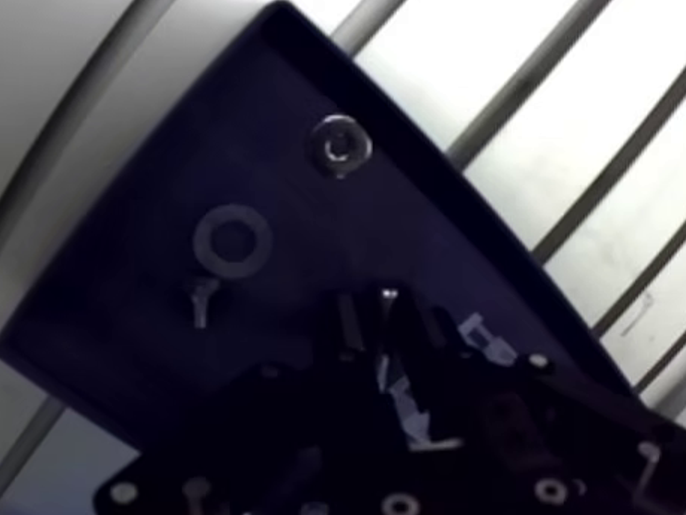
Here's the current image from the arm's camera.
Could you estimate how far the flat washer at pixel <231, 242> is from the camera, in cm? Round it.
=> I'd say 17 centimeters.
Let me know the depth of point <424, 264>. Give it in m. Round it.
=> Roughly 0.18 meters.
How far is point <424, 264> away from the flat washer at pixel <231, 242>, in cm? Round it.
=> About 6 centimeters apart.
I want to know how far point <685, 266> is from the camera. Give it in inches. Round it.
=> About 8 inches from the camera.
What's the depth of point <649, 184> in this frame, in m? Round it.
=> 0.19 meters or so.
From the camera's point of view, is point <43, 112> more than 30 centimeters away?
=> No.
